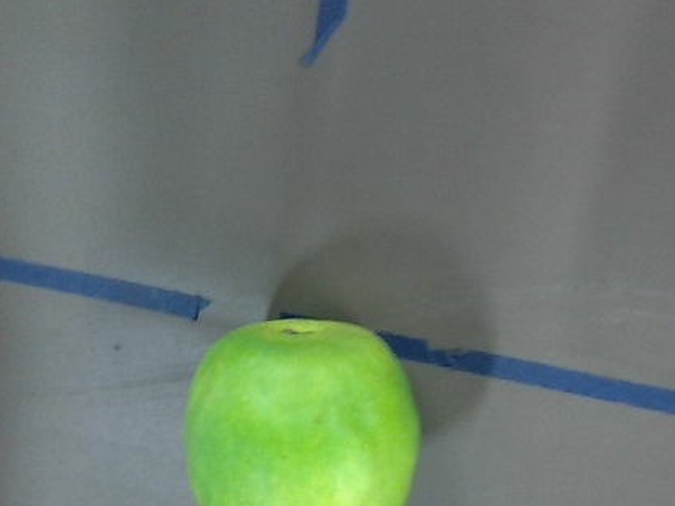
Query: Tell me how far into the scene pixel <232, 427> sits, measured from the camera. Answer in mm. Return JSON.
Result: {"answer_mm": 236}
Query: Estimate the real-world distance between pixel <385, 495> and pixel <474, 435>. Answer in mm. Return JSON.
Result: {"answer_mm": 68}
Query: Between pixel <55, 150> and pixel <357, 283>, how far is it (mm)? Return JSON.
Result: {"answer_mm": 125}
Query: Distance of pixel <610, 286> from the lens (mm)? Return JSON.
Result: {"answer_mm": 269}
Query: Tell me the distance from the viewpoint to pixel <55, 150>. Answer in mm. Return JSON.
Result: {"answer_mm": 302}
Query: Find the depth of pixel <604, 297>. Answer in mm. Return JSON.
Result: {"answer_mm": 271}
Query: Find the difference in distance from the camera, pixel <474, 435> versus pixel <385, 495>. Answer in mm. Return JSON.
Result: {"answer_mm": 55}
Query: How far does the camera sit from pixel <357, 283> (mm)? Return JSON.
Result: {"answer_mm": 289}
